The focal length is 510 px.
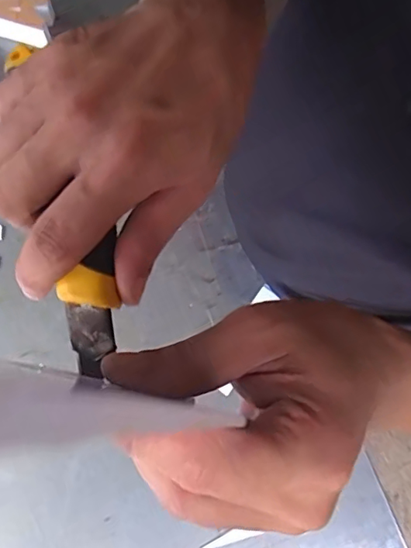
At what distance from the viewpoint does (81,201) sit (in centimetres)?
18.7

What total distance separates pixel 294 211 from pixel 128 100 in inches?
8.73

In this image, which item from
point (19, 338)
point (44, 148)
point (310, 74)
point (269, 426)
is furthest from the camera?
point (19, 338)

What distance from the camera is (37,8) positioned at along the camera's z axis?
2.197 feet

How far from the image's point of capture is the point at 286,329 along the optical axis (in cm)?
19.6

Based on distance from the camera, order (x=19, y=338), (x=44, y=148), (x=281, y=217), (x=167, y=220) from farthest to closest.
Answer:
(x=19, y=338), (x=281, y=217), (x=167, y=220), (x=44, y=148)

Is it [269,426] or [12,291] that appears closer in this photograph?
[269,426]

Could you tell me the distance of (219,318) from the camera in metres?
0.635

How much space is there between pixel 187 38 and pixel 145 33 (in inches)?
0.68

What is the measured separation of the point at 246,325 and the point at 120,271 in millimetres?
57

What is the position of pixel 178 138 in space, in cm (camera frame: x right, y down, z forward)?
(-1.0, -5.3, 19.6)

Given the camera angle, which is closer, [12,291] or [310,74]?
[310,74]

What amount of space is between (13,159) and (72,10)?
64.7 cm

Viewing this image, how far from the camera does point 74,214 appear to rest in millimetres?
188

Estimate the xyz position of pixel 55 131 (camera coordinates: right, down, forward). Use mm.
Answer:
(-57, -54, 190)

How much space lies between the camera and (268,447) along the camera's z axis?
166 mm

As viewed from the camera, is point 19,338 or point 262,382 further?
point 19,338

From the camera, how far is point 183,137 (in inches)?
7.74

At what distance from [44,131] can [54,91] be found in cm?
1.6

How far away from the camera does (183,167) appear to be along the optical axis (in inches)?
7.88

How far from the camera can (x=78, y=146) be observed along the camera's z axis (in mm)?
190

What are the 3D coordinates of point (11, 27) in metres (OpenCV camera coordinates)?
(-0.265, -0.337, 0.670)

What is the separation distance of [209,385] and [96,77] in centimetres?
12.5
